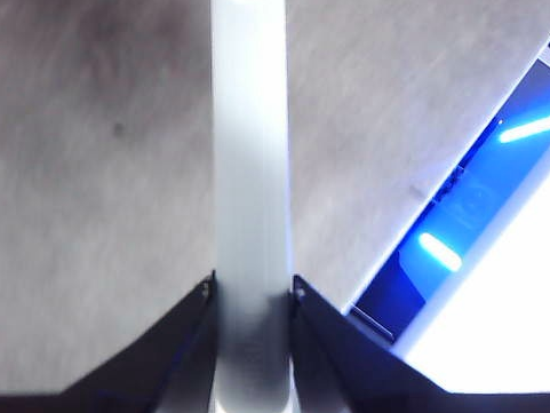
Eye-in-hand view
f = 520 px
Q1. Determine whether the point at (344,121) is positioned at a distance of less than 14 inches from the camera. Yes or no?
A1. Yes.

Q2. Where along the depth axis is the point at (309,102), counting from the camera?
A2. I'd estimate 26.6 centimetres.

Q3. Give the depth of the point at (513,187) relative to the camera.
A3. About 30.0 centimetres from the camera.

